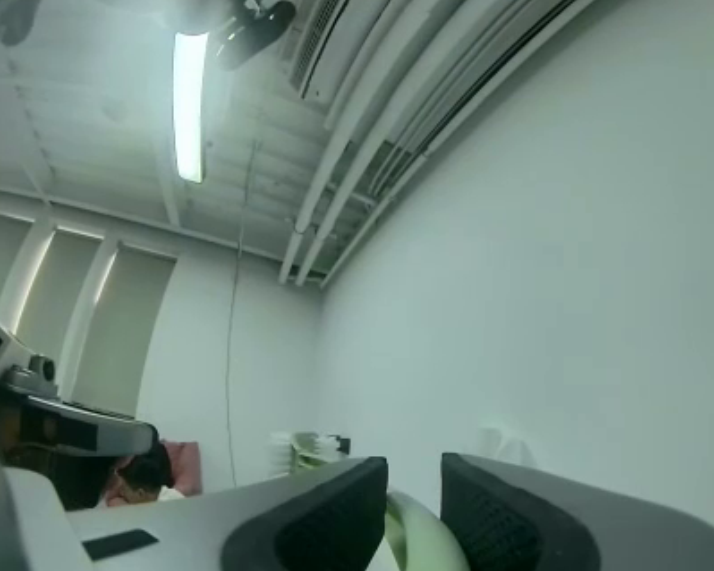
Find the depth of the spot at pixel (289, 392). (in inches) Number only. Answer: 97.8
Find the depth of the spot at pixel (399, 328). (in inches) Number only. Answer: 48.4
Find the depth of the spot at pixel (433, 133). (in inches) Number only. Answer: 51.3
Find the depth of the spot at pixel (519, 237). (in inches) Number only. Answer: 27.5
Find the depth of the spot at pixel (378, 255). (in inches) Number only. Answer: 69.7
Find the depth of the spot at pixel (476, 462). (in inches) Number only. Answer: 3.2
